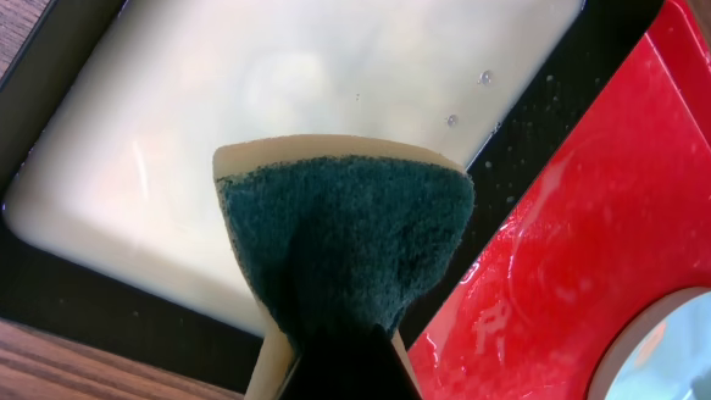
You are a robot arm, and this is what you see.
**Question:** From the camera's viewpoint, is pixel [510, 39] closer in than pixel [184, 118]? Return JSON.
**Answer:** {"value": false}

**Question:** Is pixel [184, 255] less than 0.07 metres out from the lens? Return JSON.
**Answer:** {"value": false}

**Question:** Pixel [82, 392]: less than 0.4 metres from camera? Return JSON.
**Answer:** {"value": true}

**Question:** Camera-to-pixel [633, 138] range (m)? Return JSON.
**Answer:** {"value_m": 0.262}

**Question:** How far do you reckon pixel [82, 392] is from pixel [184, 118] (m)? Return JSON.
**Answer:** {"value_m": 0.142}

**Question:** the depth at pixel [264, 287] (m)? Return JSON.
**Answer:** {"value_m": 0.082}

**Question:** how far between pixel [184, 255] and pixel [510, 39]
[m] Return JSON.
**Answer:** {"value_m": 0.193}

